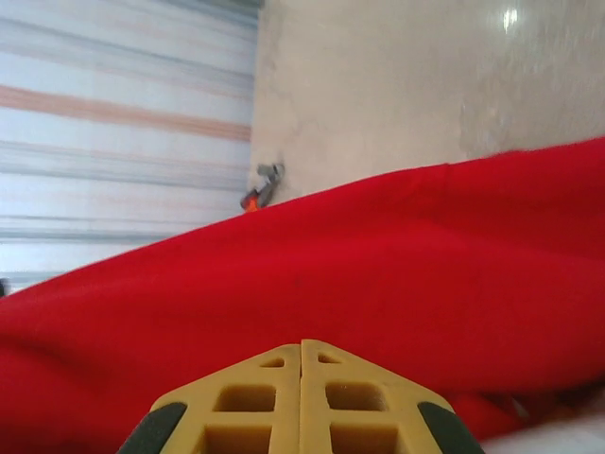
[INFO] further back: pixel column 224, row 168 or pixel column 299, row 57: pixel column 224, row 168
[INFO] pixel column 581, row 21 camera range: 220 mm
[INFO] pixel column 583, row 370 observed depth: 178 mm
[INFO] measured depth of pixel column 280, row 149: 601 mm
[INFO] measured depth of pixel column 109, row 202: 679 mm
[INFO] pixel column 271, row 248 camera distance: 185 mm
